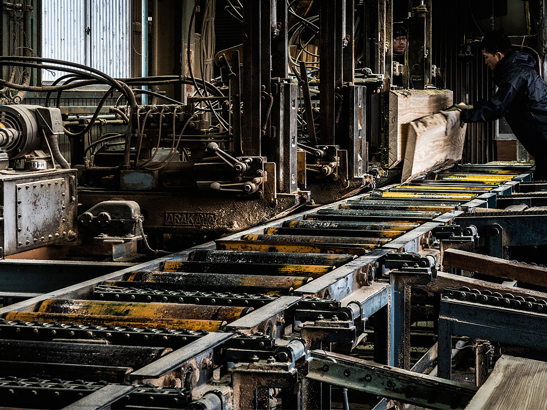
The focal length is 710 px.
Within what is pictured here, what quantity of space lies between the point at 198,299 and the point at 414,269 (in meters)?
1.03

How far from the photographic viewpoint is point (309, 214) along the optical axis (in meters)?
4.83

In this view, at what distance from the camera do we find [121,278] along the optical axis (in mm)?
3052

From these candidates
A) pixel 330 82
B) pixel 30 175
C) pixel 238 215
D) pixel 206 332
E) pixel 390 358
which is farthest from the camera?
pixel 330 82

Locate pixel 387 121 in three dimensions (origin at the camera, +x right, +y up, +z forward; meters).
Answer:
(1.00, 0.74, 6.24)

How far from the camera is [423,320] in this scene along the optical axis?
18.3ft

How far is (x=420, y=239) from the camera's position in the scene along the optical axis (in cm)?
377

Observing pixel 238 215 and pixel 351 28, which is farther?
pixel 351 28

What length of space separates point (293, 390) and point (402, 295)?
122cm

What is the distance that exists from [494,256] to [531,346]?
5.39ft

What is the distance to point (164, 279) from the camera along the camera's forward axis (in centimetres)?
302

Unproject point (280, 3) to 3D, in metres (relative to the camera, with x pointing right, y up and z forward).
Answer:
(0.05, 1.42, 4.99)

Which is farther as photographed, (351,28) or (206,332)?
(351,28)

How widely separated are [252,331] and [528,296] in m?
1.45

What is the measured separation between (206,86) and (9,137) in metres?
1.65

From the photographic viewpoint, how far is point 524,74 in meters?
6.46

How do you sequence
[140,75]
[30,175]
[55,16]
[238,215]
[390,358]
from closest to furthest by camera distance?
1. [390,358]
2. [30,175]
3. [238,215]
4. [55,16]
5. [140,75]

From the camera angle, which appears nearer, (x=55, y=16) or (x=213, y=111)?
(x=213, y=111)

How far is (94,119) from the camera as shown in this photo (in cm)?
519

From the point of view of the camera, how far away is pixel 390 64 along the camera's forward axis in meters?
6.99

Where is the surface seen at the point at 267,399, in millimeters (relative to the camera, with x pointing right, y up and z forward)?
(-18, -546, 1984)

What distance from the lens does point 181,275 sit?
3.03 meters

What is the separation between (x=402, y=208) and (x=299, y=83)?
195cm
